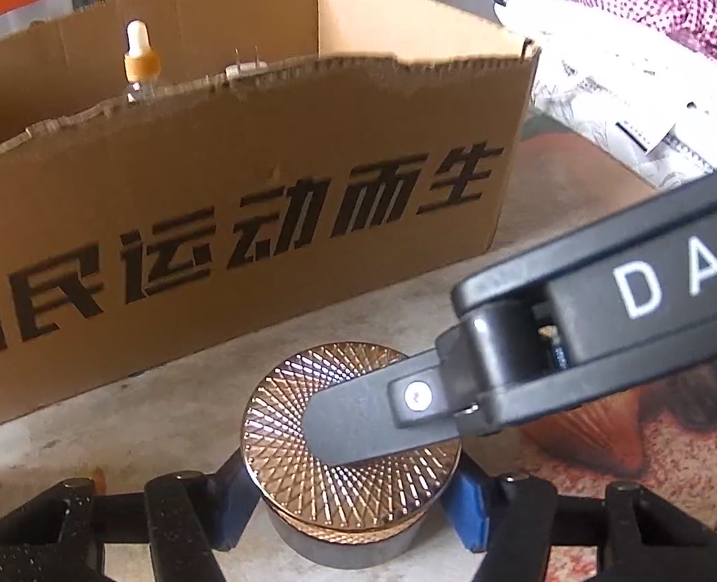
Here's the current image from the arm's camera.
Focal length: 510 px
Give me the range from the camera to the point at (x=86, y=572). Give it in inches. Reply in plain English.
From the viewpoint of this photo, the point at (x=86, y=572) is 2.2 inches away.

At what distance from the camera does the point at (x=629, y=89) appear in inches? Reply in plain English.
The photo places the point at (x=629, y=89) at a depth of 18.5 inches.

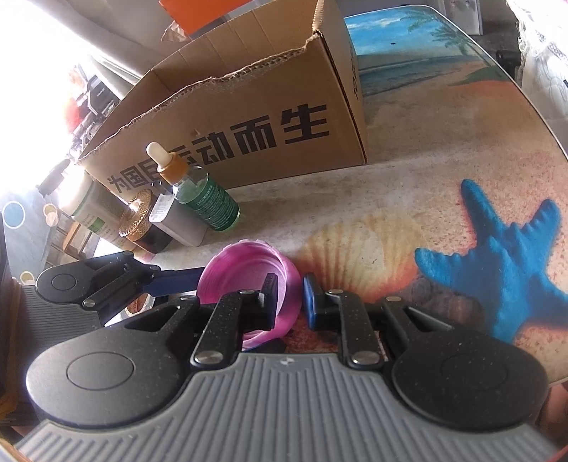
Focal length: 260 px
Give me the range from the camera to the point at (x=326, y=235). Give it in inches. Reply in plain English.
From the viewpoint of this photo, the point at (x=326, y=235) is 7.5 inches away.

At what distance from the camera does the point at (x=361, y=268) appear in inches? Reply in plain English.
The photo places the point at (x=361, y=268) at a depth of 6.6 inches.

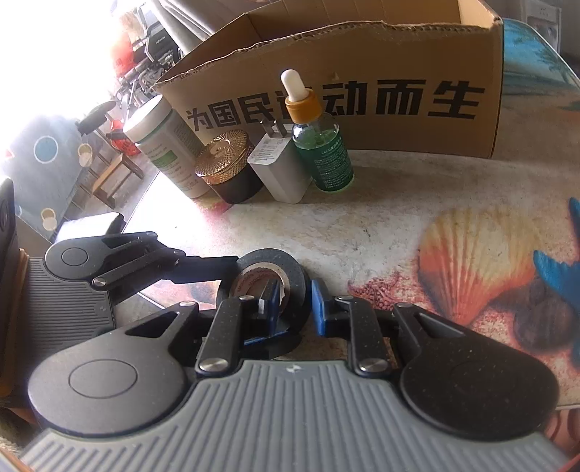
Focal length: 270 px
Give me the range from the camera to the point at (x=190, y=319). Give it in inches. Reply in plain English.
From the viewpoint of this photo, the point at (x=190, y=319) is 3.2 inches away.

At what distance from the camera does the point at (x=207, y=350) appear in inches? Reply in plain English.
The photo places the point at (x=207, y=350) at a depth of 2.4 inches.

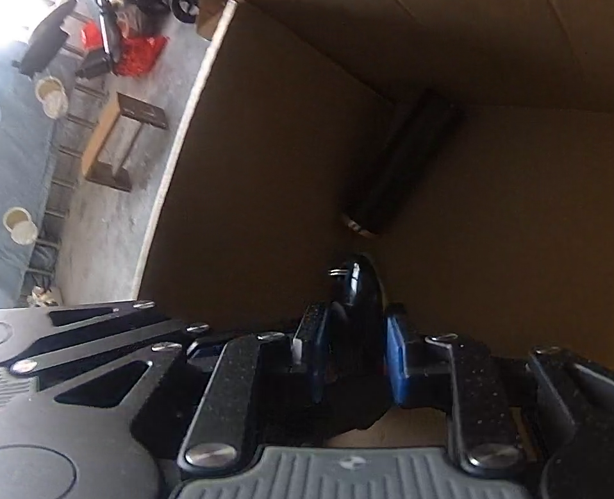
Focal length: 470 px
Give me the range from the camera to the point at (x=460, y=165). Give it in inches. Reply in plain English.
From the viewpoint of this photo, the point at (x=460, y=165) is 9.3 inches away.

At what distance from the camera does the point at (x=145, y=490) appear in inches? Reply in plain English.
The photo places the point at (x=145, y=490) at a depth of 2.0 inches.

